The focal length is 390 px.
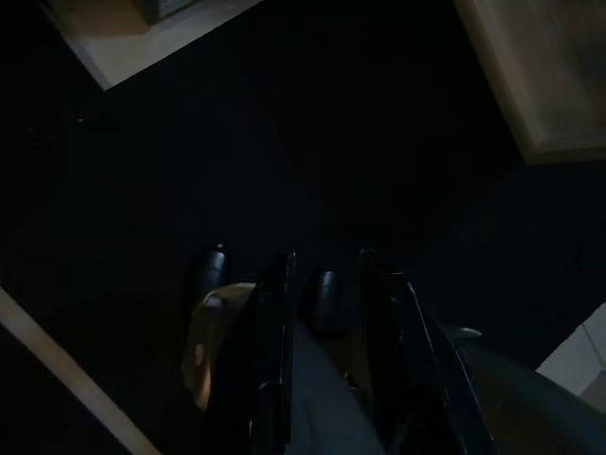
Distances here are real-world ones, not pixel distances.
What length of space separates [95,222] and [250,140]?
265mm

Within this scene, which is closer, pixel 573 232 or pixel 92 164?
pixel 92 164

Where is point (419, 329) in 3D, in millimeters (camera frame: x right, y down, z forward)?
(22, 20, 75)

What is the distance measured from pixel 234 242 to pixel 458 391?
0.565 m

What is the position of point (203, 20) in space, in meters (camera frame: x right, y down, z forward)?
(-0.159, -0.311, 0.577)

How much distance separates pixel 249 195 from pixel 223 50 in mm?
228

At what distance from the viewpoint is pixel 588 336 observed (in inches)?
33.63

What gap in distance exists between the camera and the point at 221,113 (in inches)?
23.77

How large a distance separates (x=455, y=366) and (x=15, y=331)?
2.212 feet

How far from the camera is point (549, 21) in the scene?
0.562m

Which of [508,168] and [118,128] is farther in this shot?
[508,168]

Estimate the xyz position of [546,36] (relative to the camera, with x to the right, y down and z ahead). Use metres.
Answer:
(0.364, -0.286, 0.578)

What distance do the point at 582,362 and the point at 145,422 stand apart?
907 mm

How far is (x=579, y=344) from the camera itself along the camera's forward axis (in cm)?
84.5

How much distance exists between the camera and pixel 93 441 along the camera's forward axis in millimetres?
590

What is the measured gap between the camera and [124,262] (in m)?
0.576

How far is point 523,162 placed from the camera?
77.1cm

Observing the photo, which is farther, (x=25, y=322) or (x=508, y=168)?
(x=508, y=168)

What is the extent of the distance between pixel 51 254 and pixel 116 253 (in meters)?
0.088

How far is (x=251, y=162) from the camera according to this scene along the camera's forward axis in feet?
2.030

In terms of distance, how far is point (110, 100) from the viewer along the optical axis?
559 mm
